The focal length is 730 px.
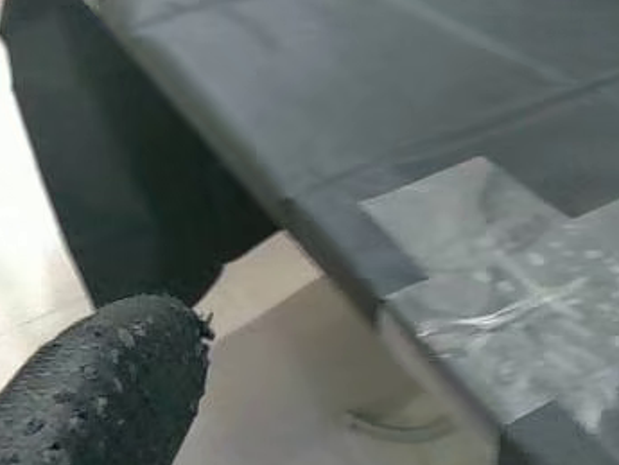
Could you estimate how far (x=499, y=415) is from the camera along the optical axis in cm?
16.0

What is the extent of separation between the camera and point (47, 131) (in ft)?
2.368

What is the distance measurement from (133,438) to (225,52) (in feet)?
0.896

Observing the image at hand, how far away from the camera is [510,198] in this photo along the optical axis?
0.219 meters

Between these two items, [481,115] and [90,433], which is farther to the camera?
[481,115]

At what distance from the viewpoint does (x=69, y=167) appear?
0.732 meters

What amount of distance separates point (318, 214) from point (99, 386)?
15.6 centimetres

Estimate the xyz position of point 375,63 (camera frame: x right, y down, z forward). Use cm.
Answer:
(2.8, -7.1, 30.8)

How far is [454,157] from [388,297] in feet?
0.227

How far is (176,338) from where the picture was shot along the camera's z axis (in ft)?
0.309

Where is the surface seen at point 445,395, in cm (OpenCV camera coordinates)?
(3.4, 4.0, 17.7)

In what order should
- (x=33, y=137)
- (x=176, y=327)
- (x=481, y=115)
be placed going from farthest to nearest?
(x=33, y=137)
(x=481, y=115)
(x=176, y=327)

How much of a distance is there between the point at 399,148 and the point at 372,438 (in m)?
0.778

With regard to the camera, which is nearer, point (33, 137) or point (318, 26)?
point (318, 26)

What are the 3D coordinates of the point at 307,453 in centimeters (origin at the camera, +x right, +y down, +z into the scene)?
(-0.1, 28.9, 95.5)

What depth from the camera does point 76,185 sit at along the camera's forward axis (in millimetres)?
741

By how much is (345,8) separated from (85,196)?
17.77 inches

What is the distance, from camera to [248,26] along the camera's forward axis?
1.164 feet

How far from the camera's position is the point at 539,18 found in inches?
13.16

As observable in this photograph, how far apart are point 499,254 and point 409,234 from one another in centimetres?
2.7

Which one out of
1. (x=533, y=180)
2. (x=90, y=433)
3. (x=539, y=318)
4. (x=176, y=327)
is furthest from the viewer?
(x=533, y=180)

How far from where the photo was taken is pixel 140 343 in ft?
0.278

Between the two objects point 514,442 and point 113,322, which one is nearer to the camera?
point 113,322
